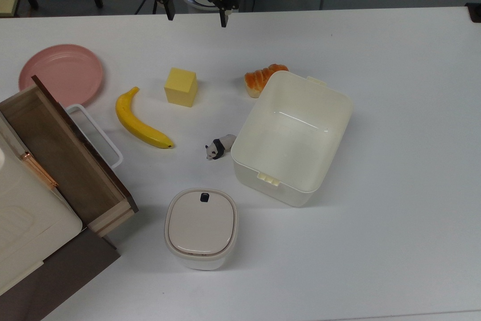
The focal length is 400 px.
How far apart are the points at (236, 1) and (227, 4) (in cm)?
2.1
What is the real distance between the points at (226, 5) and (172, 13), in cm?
10.4
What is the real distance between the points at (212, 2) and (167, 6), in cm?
8.5
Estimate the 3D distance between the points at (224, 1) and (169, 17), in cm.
10.6
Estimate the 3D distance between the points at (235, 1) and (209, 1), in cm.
4.0
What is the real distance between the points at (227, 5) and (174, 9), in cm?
10.8
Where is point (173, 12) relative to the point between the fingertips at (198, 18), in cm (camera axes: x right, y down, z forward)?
-4.2, -1.1, 0.2
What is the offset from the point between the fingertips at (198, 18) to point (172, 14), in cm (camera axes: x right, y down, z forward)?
-4.3, -0.5, -0.6
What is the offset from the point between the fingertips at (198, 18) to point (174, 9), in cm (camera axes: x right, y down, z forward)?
-4.1, -1.6, 0.2
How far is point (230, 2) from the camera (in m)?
0.605
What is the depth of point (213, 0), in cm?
60.4
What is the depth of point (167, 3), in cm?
64.2
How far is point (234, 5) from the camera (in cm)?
60.9
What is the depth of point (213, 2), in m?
0.609
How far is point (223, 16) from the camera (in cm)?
64.3
